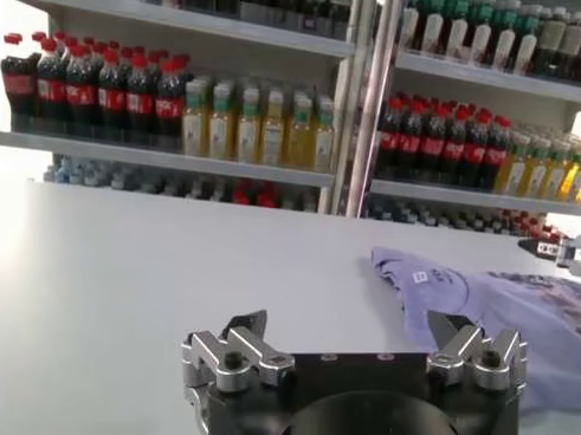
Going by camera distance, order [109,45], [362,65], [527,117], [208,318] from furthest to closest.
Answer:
[527,117] → [109,45] → [362,65] → [208,318]

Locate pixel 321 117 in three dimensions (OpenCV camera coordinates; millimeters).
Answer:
(89, -281, 1103)

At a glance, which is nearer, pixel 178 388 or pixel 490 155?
pixel 178 388

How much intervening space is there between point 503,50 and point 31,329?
4.105ft

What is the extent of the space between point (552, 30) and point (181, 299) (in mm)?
1265

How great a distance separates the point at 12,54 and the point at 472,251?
1.17 metres

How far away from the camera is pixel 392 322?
375 millimetres

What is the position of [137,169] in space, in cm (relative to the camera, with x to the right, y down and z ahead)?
(-49.7, -15.6, 133.0)

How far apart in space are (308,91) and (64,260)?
41.11 inches

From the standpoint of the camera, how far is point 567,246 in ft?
1.09

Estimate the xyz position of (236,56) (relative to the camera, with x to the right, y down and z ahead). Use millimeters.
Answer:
(-180, -543, 1343)

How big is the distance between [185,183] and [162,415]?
45.16 inches

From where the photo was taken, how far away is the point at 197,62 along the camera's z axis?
1.35m

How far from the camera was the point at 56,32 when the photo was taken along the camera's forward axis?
4.105ft

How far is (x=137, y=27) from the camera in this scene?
1.30 metres

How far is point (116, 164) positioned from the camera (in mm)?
1309

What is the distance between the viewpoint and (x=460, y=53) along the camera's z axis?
1.08 m

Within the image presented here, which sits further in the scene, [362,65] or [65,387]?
[362,65]

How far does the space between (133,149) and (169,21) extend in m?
0.34

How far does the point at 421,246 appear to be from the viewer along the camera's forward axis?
554 mm

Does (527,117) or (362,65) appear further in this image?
(527,117)

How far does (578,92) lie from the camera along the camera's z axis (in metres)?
1.09

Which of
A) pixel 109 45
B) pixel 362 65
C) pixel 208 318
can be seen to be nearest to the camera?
pixel 208 318
